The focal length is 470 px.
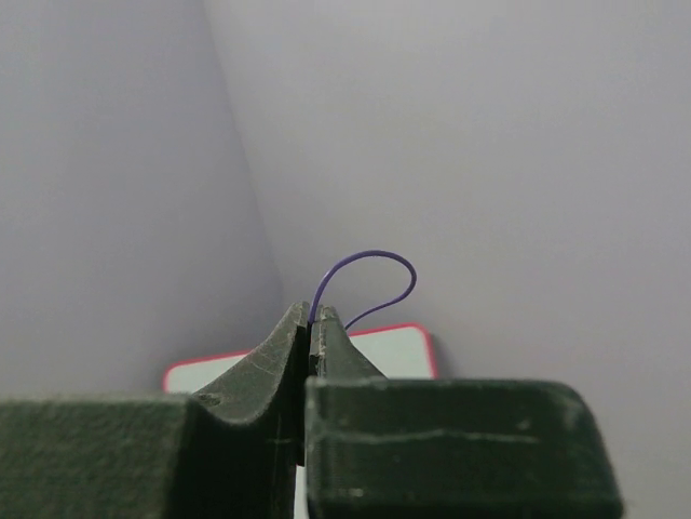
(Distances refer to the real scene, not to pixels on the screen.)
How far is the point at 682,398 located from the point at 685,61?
343 mm

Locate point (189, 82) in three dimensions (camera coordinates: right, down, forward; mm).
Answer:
(-241, -271, 710)

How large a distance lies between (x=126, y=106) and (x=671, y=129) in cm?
64.3

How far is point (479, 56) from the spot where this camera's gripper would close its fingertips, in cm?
43.3

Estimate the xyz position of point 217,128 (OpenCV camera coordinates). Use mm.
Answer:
(-212, -216, 764)

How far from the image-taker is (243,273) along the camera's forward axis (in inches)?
34.24

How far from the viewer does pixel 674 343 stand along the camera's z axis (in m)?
0.49

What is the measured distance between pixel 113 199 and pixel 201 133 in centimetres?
17.6

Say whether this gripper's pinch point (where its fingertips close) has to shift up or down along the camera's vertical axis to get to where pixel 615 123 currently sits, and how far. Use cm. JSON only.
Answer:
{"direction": "up", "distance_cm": 14.3}

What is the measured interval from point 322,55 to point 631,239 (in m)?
0.43

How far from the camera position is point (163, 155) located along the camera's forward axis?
2.303 ft

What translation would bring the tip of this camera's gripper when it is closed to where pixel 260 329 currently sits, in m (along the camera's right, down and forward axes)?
(-0.160, 0.120, 0.782)

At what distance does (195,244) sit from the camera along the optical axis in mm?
779

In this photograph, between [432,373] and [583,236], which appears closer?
[583,236]

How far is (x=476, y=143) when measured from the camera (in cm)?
53.2

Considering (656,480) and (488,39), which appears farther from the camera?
(656,480)

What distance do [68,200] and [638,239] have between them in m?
0.68

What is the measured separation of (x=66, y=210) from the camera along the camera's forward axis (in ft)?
2.00

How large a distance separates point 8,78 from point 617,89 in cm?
65.5

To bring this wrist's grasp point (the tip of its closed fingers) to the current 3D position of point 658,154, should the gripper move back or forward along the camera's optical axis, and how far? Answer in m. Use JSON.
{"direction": "forward", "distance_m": 0.273}

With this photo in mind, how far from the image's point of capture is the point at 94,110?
0.61 m

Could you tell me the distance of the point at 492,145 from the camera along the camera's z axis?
52.0 centimetres

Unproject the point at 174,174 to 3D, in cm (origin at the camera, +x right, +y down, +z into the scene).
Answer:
(-26.8, -13.3, 72.3)

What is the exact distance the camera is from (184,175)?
73.4cm

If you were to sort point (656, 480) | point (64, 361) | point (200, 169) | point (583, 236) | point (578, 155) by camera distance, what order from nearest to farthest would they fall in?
1. point (578, 155)
2. point (583, 236)
3. point (656, 480)
4. point (64, 361)
5. point (200, 169)

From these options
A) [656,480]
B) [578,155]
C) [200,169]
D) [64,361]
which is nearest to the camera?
[578,155]
